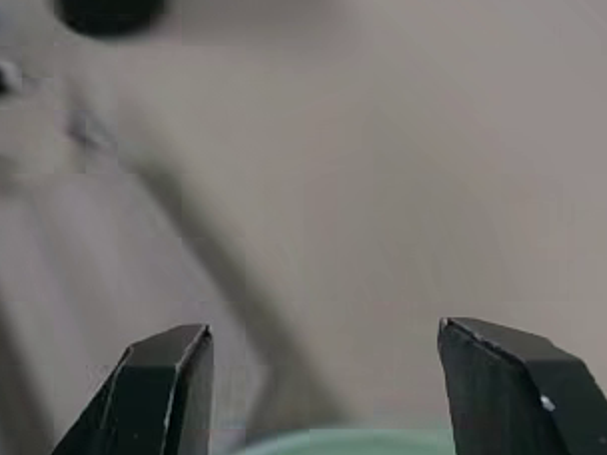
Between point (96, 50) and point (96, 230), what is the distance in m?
0.107

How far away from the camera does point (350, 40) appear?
0.394m

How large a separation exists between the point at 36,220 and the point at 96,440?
9.87 inches

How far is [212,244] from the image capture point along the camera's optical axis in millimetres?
307

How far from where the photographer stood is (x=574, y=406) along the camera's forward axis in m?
0.074

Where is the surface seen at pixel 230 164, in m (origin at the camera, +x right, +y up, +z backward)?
(-0.031, 0.026, -0.334)

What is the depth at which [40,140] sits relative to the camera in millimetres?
330

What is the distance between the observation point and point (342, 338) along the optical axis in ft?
0.945

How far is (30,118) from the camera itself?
1.110ft

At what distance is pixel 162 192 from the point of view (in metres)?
0.320

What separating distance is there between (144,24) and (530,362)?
0.331 m

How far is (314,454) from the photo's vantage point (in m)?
0.255

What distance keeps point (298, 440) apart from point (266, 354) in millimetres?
39

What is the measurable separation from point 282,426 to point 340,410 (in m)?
0.021

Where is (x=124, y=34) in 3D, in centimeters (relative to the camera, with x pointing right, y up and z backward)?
(-8.6, 9.2, -37.7)

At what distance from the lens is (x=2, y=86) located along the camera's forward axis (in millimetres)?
342

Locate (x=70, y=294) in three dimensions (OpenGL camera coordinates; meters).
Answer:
(-0.086, -0.025, -0.284)
